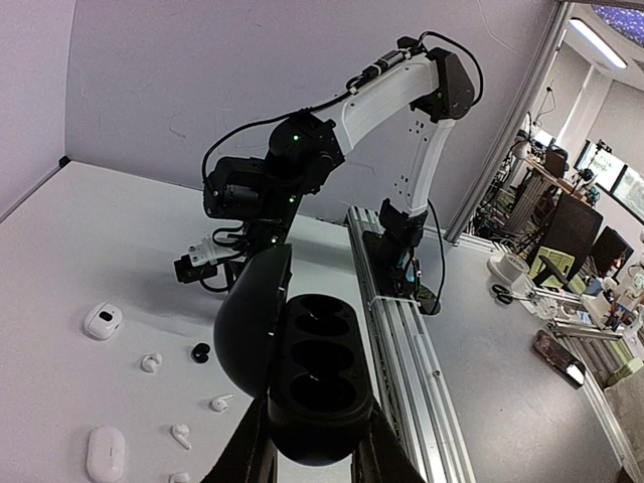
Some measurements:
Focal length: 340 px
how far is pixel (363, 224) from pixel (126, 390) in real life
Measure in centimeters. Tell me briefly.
The real-world distance between pixel (126, 390) and pixel (363, 224) is approximately 62.7 centimeters.
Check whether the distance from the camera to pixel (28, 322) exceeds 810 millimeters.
No
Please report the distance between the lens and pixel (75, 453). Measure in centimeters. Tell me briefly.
Pixel (75, 453) has a depth from the camera of 25.4 centimeters.
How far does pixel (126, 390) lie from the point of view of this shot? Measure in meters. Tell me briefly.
Pixel (126, 390) is at a depth of 0.340 meters.
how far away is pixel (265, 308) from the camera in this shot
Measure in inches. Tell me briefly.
Pixel (265, 308) sits 3.4 inches from the camera.
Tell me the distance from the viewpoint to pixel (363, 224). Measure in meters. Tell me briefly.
The range from the camera to pixel (363, 224) is 0.818 meters.
